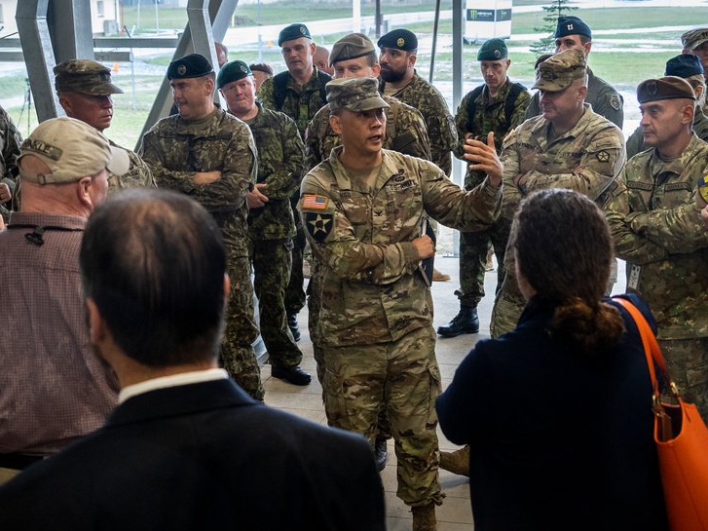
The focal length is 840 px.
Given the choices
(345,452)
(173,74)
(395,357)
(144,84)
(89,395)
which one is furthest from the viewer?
(144,84)

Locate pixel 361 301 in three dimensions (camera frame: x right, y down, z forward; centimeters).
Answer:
(3, 14, 329)

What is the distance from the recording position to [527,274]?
6.10 ft

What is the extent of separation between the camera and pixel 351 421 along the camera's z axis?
3.38 m

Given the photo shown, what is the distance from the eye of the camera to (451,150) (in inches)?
226

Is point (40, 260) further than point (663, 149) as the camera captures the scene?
No

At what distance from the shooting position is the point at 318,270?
12.0 feet

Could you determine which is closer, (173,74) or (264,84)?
(173,74)

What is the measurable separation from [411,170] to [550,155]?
102 cm

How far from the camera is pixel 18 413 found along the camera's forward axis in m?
2.03

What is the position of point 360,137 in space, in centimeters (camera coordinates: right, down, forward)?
(3, -49, 326)

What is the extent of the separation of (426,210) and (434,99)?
2.46 meters

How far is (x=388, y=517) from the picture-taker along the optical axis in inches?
143

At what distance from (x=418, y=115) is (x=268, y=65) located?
282cm

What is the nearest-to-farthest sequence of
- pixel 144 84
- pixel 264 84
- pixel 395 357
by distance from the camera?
pixel 395 357, pixel 264 84, pixel 144 84

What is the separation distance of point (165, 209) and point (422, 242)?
2.01 metres

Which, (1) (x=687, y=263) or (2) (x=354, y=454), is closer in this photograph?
(2) (x=354, y=454)

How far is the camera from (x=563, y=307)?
178cm

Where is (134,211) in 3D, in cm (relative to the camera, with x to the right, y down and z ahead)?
(-34, -8, 133)

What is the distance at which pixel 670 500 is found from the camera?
71.1 inches

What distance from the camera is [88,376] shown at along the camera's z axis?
6.71 feet

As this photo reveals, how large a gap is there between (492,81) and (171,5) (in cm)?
290

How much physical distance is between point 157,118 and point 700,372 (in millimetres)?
3880
